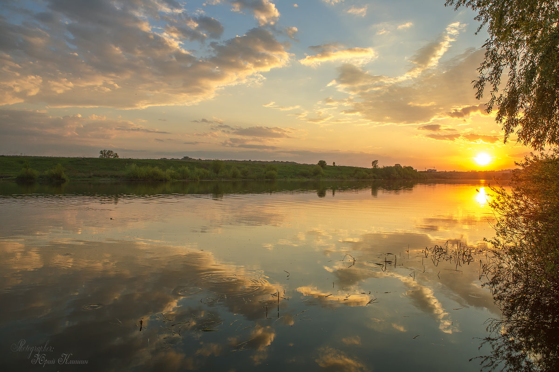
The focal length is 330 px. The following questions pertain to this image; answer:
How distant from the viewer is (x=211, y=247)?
1592 cm

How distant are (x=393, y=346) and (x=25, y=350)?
8.03m

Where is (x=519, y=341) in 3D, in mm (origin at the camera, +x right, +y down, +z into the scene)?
(5954, 3863, 8062)

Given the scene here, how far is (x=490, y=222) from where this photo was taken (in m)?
26.0

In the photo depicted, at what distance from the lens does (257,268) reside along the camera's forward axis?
12.7 m

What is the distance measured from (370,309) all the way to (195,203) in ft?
96.2

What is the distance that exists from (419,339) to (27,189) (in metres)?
63.0

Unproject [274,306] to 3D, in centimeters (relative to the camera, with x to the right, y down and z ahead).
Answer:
(-15, 343, 925)

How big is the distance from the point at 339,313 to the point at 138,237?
42.7ft

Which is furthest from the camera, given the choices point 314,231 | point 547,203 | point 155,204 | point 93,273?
point 155,204

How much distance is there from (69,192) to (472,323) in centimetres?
5432

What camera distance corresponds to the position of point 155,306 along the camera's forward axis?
9.02m

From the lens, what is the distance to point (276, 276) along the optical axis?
11.8 metres

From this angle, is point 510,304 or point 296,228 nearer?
point 510,304

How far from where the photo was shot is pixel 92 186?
217ft

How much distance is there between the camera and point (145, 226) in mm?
21391

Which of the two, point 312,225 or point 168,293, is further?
point 312,225

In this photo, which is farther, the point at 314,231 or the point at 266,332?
the point at 314,231

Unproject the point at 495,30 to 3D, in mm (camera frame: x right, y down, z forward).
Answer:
(7928, -5709, 11914)

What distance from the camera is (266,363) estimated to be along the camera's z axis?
6.75 metres

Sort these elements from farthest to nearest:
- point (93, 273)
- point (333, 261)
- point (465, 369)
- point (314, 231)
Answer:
point (314, 231) → point (333, 261) → point (93, 273) → point (465, 369)

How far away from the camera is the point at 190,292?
32.8ft

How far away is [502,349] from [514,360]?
0.37 meters
